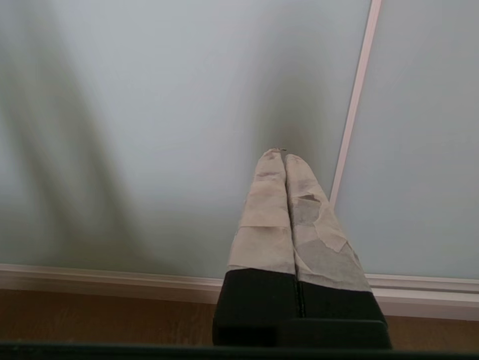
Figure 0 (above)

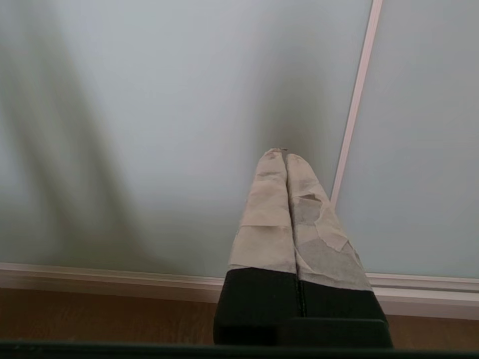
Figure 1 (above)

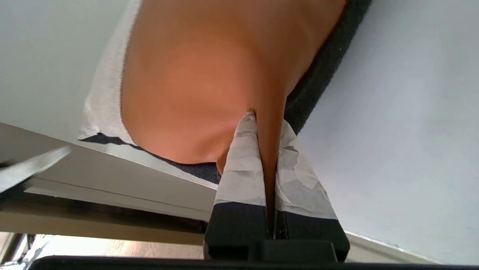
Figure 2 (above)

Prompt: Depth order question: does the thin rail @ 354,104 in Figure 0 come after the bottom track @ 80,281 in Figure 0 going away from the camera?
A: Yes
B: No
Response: B: No

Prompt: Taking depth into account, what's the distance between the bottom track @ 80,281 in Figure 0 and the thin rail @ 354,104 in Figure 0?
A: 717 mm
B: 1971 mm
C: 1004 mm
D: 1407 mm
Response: A: 717 mm

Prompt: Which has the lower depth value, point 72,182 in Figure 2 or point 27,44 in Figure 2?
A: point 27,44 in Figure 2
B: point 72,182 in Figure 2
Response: A: point 27,44 in Figure 2

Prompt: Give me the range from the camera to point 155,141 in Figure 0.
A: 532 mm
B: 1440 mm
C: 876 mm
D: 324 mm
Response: A: 532 mm

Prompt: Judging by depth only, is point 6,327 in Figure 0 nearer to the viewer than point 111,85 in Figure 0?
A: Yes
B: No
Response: B: No

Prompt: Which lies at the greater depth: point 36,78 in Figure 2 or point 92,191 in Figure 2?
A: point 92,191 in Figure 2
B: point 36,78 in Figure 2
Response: A: point 92,191 in Figure 2

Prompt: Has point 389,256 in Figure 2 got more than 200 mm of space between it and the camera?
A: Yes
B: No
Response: A: Yes

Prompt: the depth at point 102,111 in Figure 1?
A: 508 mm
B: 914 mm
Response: A: 508 mm

